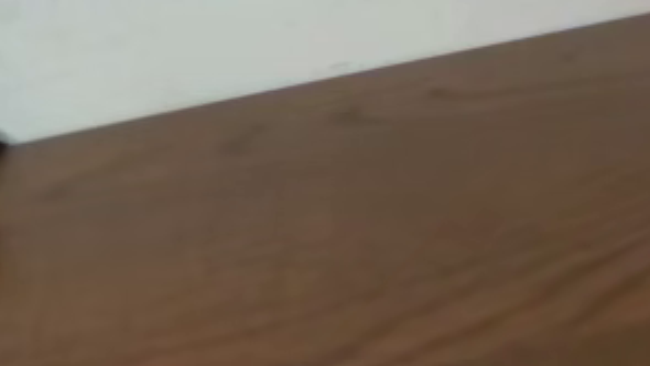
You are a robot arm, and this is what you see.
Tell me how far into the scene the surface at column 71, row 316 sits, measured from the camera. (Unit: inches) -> 15.5 inches
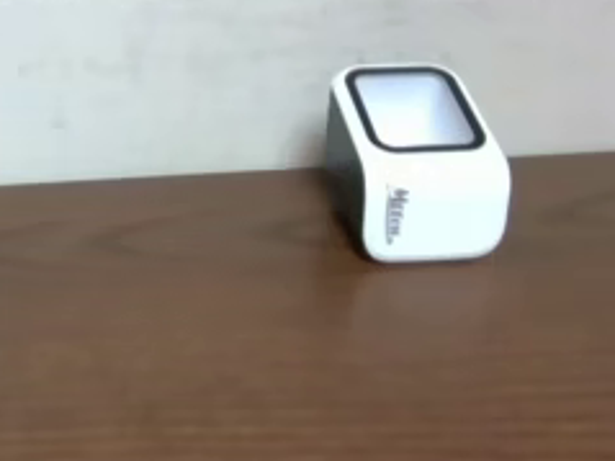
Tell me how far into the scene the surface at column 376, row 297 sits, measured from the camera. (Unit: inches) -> 19.0 inches
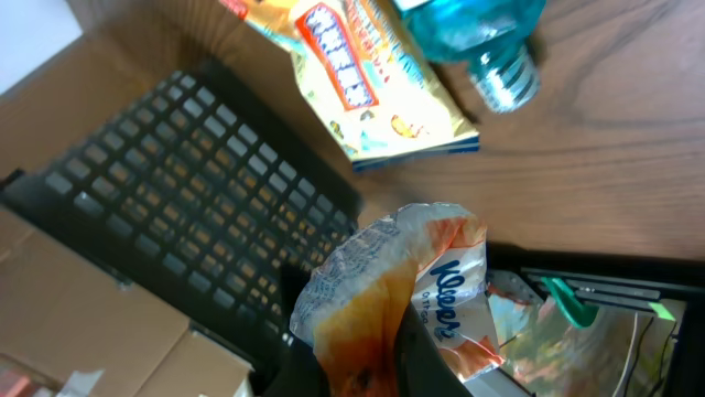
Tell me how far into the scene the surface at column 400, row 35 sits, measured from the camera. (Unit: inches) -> 8.9 inches
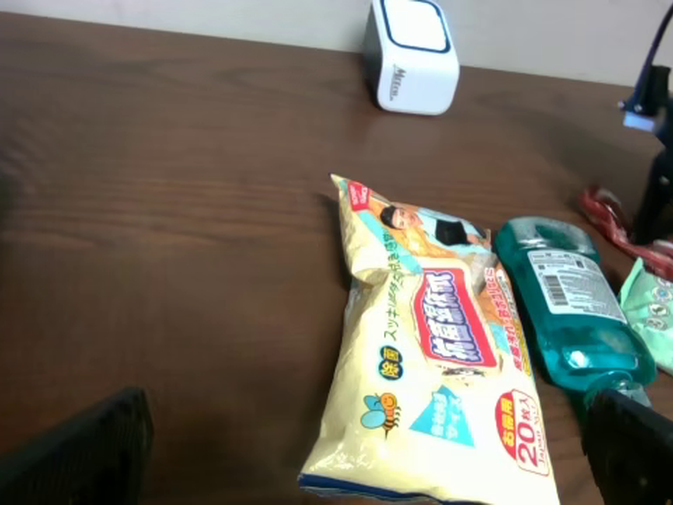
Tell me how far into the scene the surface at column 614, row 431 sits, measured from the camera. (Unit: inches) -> 3.2 inches
